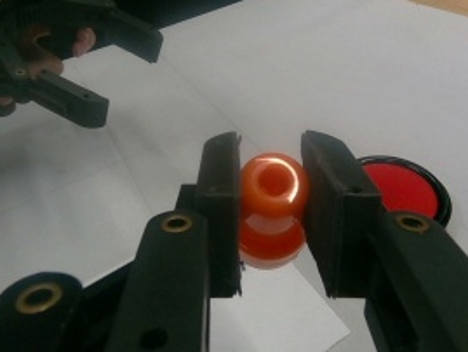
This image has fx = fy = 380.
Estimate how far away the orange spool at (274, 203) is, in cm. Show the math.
Actual size ~ 3.0 cm
Edge pixels: (272, 267), (276, 154)
Apparent size = sqrt((276 - 272)**2 + (267 - 154)**2) = 113 px
Depth = focal length * actual size / apparent size = 380 * 3.0 / 113 = 10.1 cm
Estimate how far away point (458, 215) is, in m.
0.213
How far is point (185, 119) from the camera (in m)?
0.338
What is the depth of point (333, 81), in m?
0.349
